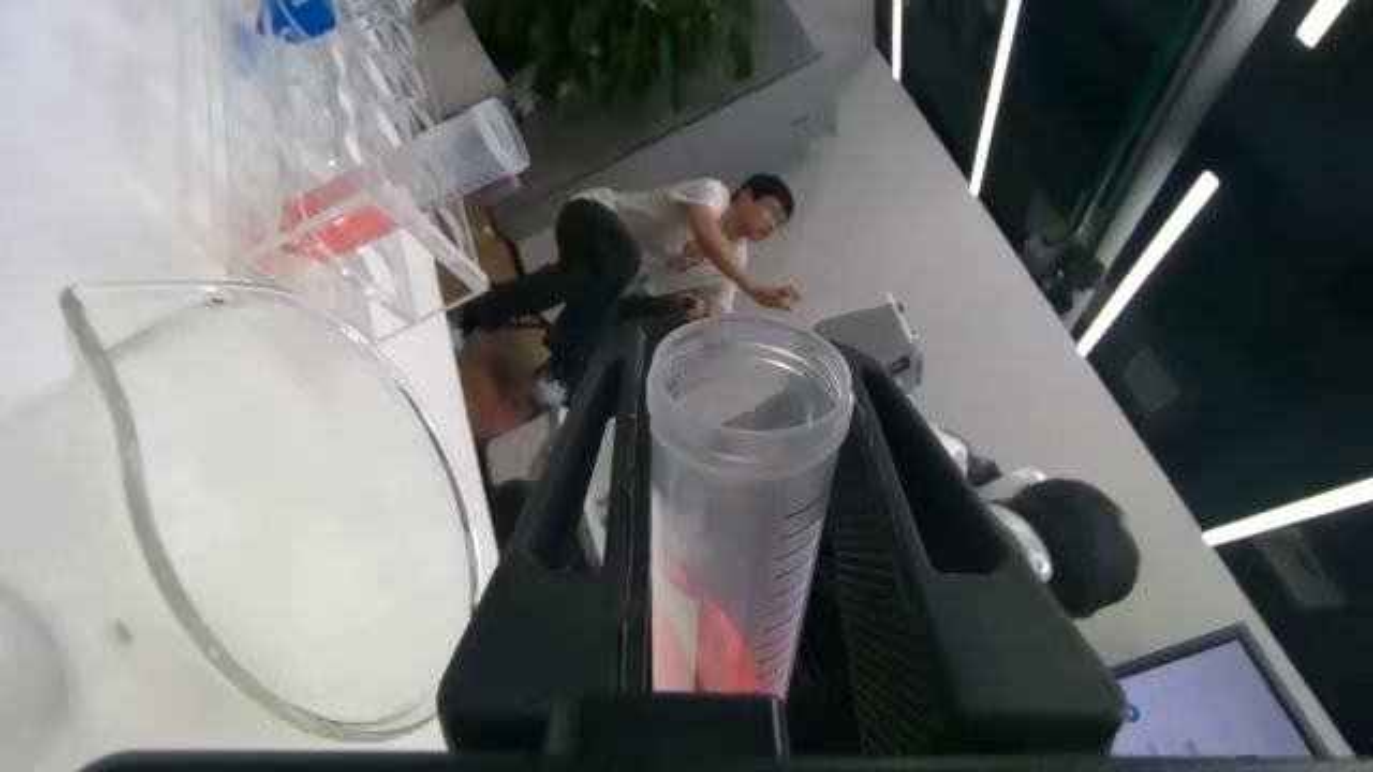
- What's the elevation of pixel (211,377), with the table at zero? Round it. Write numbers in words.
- zero inches
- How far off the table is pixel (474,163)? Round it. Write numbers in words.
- four inches
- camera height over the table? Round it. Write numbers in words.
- seven inches
